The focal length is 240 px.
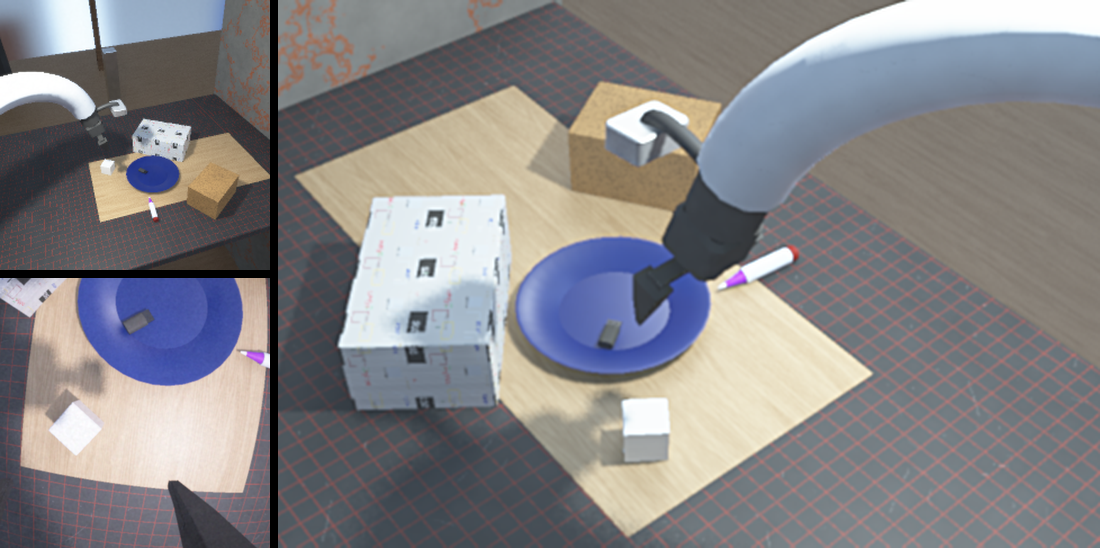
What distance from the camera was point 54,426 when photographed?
9.24 inches

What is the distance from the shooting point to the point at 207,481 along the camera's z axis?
29.0 centimetres

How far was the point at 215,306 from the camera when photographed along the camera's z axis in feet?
0.842

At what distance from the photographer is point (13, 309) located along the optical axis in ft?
0.832

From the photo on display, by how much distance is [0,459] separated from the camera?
27.6cm

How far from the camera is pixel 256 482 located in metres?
0.295

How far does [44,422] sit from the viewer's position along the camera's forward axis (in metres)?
0.272

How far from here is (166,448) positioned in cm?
28.2

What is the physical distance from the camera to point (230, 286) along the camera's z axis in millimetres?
247
